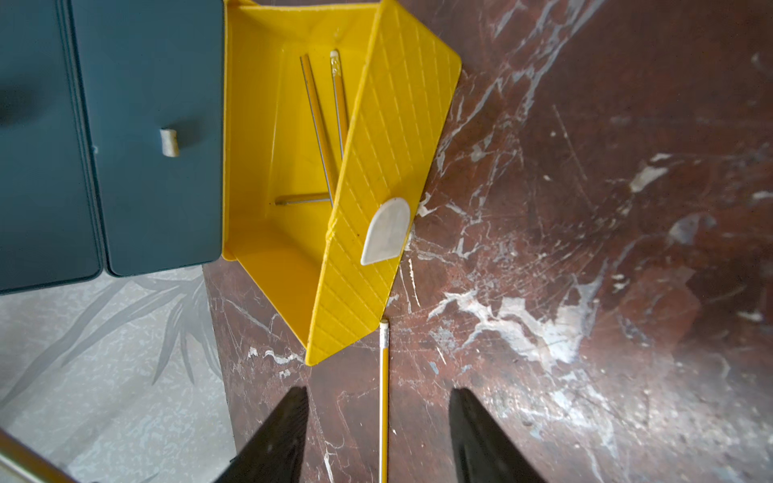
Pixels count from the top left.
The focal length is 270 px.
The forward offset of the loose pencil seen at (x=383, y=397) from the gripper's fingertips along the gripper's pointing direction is 8.4cm.
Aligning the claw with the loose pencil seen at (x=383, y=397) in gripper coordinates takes 0.3cm to the right and 11.7cm down.
